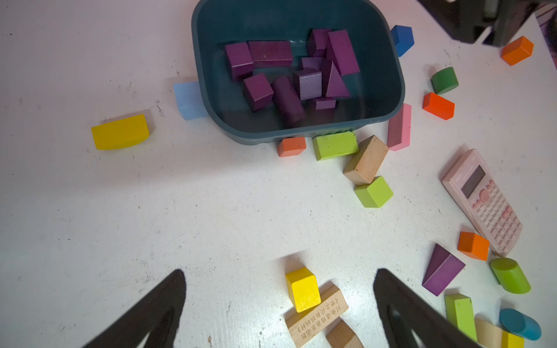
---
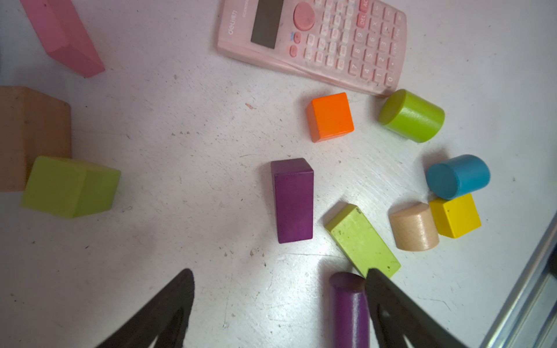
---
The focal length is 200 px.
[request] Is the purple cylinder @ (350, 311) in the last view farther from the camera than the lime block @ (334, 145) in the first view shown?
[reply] nope
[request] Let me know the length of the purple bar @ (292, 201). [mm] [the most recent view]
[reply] approximately 62 mm
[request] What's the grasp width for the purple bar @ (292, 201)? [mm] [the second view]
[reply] approximately 29 mm
